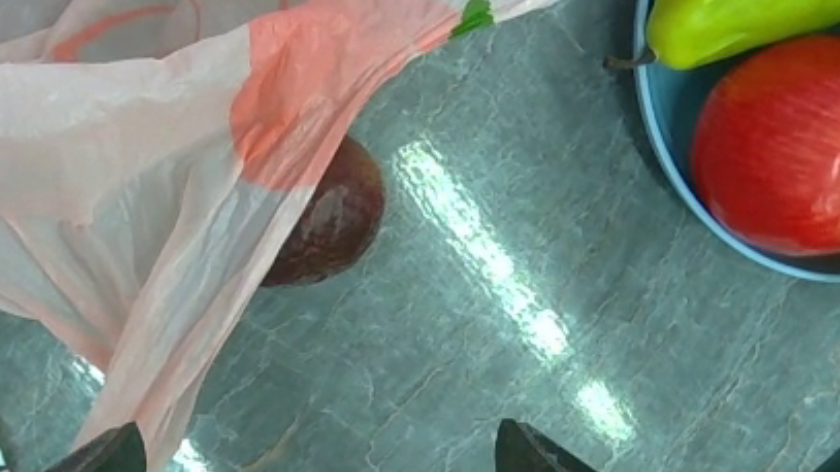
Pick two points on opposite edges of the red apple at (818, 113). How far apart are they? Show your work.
Real size: about 7.8 cm
Edge pixels: (818, 36), (818, 254)
Apparent size = 254 - 36 = 218 px
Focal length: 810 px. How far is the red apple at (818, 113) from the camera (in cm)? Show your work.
Depth = focal length * real size / apparent size = 810 * 7.8 / 218 = 29.0 cm
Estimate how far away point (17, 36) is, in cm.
29.5
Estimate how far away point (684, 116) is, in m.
0.330
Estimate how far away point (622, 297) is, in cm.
35.1
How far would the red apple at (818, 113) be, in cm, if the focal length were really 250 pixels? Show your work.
Depth = focal length * real size / apparent size = 250 * 7.8 / 218 = 8.9 cm
